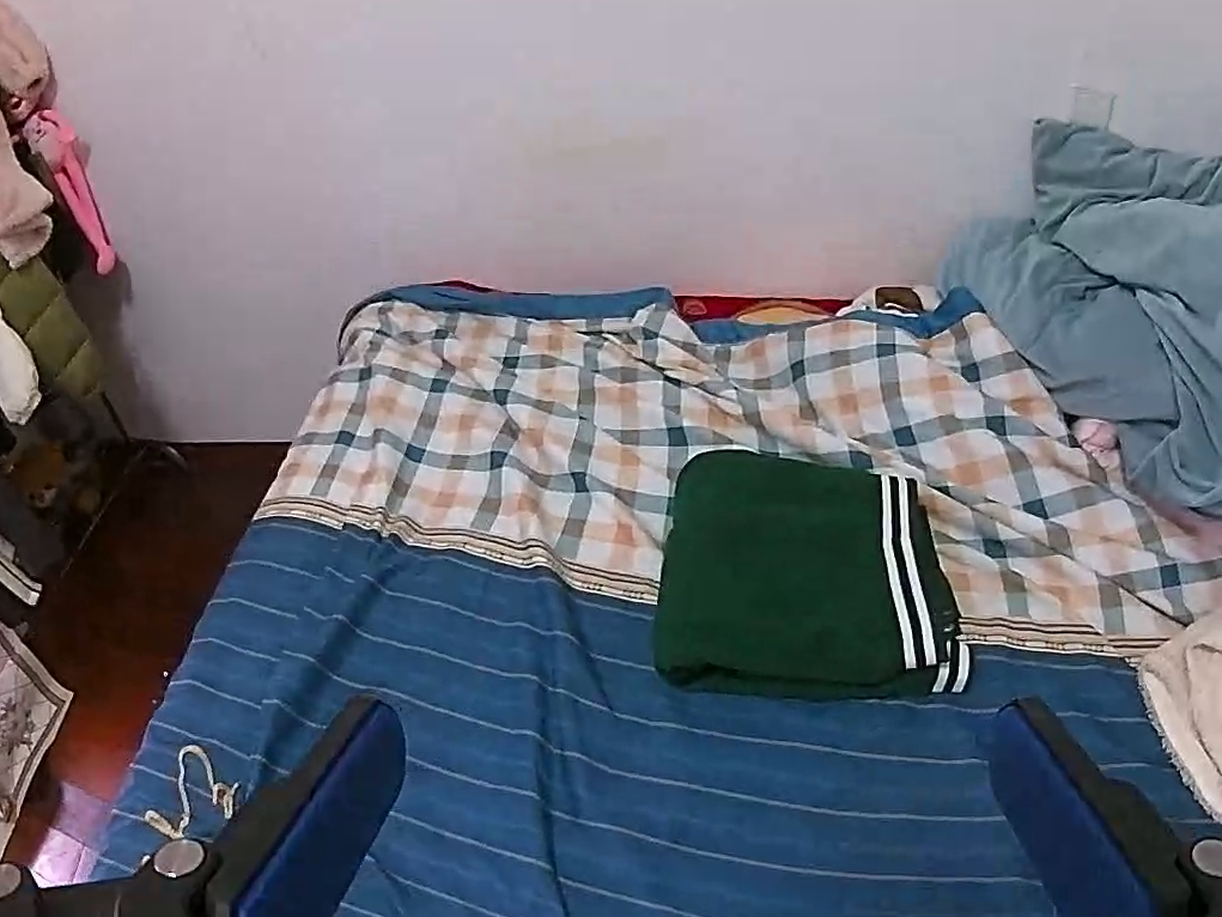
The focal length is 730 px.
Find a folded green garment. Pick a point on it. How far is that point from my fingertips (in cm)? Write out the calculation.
Where the fingertips would meet: at (692, 677), depth ≈ 13.1 cm
Folded green garment: at (796, 594), depth ≈ 72.2 cm
Ahead = object depth - fingertip depth = 72.2 - 13.1 = 59.1 cm
Right of the fingertips ≈ 10.3 cm
Down from the fingertips ≈ 7.3 cm
Distance = √(ahead² + right² + down²) = √(59.1² + 10.3² + 7.3²) = 60.4 cm
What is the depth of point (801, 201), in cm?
109.2
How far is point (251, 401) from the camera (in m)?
1.45
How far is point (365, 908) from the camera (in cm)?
54.7
